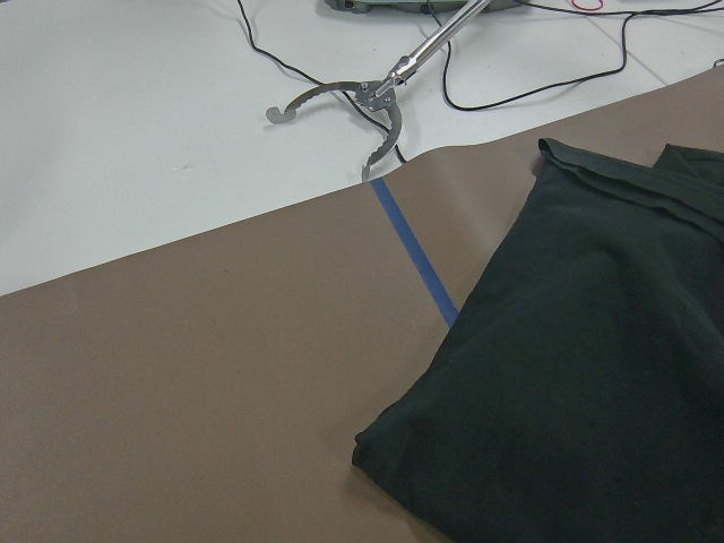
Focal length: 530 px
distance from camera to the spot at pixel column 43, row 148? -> 0.610 m
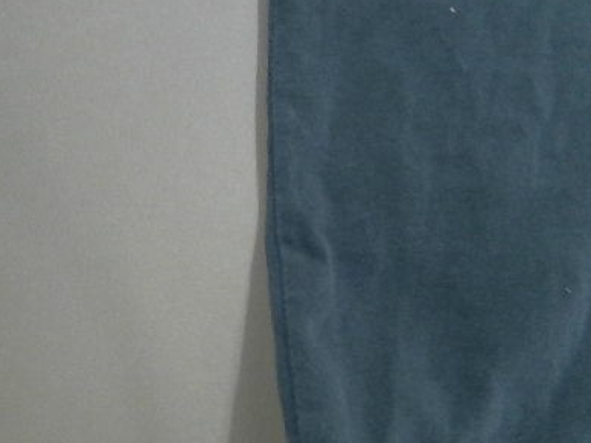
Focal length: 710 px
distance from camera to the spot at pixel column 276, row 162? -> 0.203 m
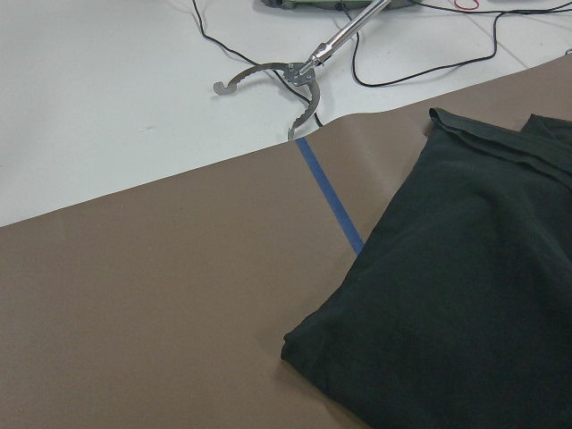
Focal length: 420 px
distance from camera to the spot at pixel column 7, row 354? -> 0.307 m
